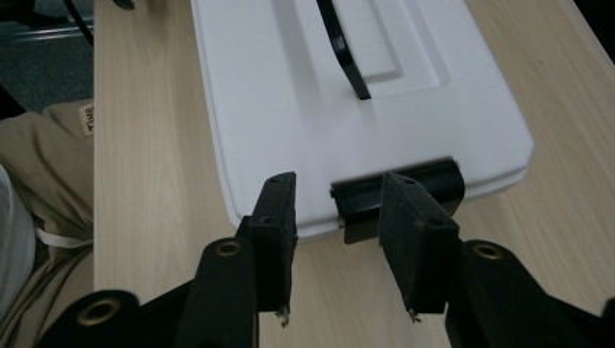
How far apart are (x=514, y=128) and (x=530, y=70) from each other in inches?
10.25

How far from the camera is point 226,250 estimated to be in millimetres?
71

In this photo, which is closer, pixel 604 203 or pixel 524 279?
pixel 524 279

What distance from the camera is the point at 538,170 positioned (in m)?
0.330

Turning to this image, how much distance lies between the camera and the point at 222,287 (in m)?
0.058

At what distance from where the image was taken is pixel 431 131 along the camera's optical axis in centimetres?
17.5

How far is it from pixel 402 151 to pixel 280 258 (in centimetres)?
11.6

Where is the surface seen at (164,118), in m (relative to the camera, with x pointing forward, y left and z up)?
(0.332, 0.151, 0.059)

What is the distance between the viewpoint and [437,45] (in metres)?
0.198

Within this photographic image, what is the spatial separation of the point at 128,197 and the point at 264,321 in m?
0.175

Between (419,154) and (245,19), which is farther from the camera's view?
(245,19)

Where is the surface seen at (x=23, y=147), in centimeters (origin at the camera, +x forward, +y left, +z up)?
(39.4, 35.6, 3.4)

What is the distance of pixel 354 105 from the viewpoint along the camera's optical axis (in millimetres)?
178

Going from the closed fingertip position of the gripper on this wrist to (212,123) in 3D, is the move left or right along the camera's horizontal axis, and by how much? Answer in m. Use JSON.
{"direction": "left", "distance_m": 0.063}

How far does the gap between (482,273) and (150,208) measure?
304 mm

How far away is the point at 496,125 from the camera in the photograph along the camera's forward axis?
0.178m

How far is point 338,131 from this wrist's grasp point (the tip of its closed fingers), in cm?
6.7

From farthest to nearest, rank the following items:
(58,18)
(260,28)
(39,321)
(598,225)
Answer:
(58,18), (39,321), (598,225), (260,28)

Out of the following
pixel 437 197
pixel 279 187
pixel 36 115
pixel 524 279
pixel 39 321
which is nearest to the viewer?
pixel 524 279

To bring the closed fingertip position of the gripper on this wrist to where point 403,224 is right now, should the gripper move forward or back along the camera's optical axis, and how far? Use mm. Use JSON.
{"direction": "back", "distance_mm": 30}

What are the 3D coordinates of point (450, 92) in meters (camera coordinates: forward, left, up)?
(0.185, -0.084, 0.048)

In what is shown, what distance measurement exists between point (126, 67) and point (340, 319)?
0.347 meters

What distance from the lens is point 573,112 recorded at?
1.162 feet

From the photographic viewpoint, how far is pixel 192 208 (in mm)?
304

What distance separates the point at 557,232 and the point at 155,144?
0.413 m

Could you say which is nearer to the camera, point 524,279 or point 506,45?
point 524,279

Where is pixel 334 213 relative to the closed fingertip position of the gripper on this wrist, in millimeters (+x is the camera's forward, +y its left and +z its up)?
(48, -5, -14)
